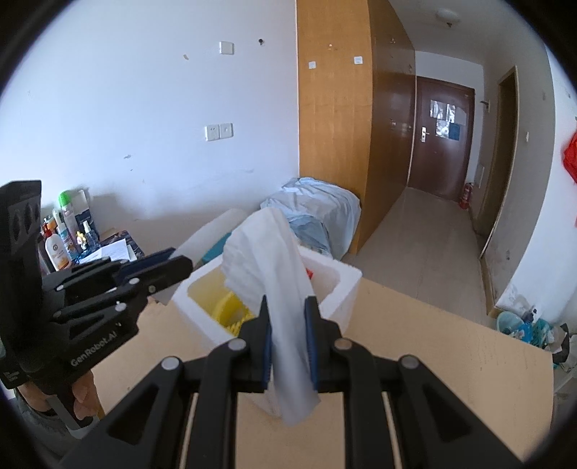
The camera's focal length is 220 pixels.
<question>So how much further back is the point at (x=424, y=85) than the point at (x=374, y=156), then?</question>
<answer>0.89 m.</answer>
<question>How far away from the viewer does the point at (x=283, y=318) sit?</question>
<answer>0.10 m.</answer>
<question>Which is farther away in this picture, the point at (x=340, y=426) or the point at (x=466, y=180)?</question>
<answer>The point at (x=466, y=180).</answer>
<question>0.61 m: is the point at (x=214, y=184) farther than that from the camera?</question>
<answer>Yes.</answer>
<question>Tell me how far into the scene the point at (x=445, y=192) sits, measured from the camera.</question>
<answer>3.03 m.</answer>
